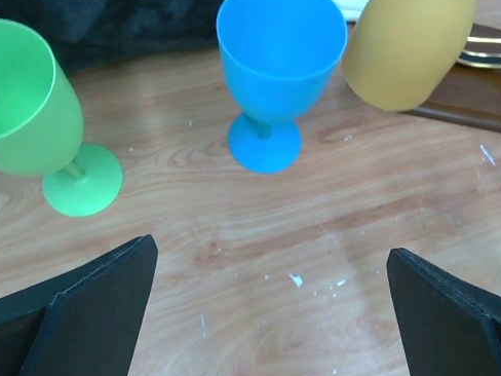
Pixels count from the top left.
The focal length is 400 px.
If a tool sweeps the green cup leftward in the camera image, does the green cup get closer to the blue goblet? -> No.
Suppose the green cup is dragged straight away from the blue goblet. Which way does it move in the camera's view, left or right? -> Left.
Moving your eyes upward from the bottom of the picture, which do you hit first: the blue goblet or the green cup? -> The green cup.
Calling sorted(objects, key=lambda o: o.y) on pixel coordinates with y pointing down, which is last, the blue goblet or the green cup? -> The green cup.
